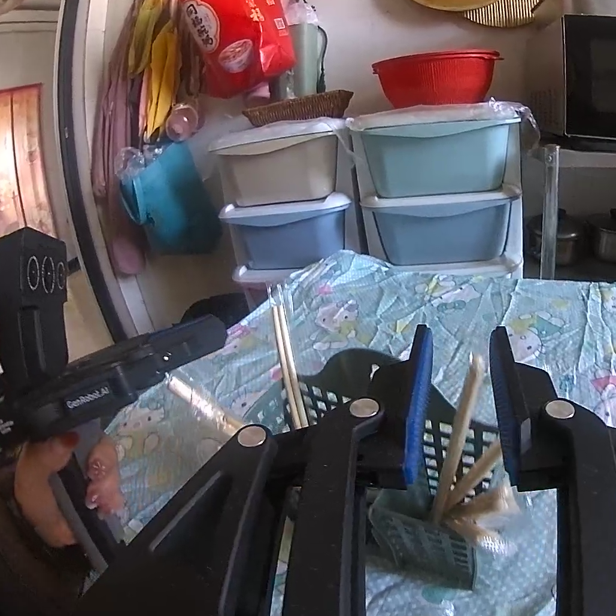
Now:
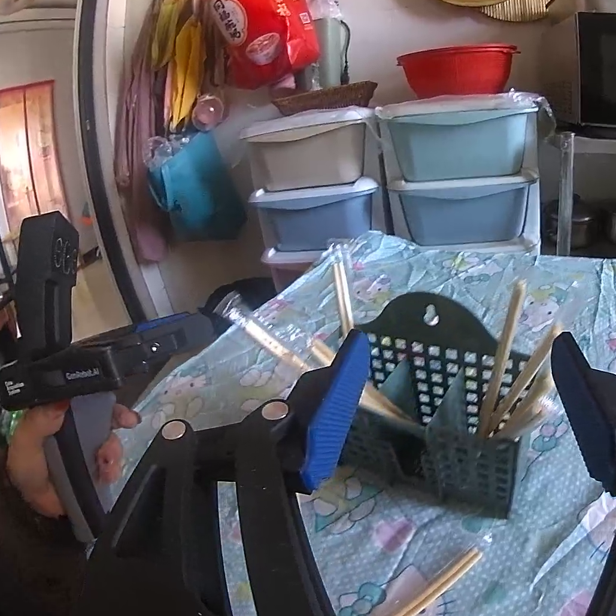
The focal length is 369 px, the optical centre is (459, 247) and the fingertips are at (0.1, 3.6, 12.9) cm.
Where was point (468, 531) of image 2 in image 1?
[429, 602]
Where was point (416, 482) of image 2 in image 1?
[371, 548]
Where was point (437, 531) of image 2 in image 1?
[394, 601]
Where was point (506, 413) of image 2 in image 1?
[471, 490]
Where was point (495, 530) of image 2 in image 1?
[458, 602]
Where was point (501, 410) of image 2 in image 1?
[465, 485]
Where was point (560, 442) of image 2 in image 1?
[535, 503]
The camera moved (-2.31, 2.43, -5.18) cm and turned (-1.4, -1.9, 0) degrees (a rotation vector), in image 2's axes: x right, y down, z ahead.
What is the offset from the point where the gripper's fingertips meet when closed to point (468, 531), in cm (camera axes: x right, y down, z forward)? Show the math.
Same point in image 1: (429, 602)
Lens distortion: too large to triangulate
Depth by eye ~ 22.8 cm
Right of the camera ~ 0.7 cm
Down from the camera ~ 22.5 cm
Offset = (right, down, depth) - fingertips = (0.7, 22.5, 22.8) - (0.1, 3.6, 12.9) = (0.6, 18.9, 9.9) cm
Between the fingers? no
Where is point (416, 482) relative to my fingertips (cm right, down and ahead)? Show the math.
Same point in image 1: (371, 548)
Lens distortion: too large to triangulate
Depth by eye ~ 26.6 cm
Right of the camera ~ -3.7 cm
Down from the camera ~ 20.0 cm
Offset = (right, down, depth) - fingertips = (-3.7, 20.0, 26.6) - (0.1, 3.6, 12.9) = (-3.8, 16.4, 13.7) cm
Between the fingers? no
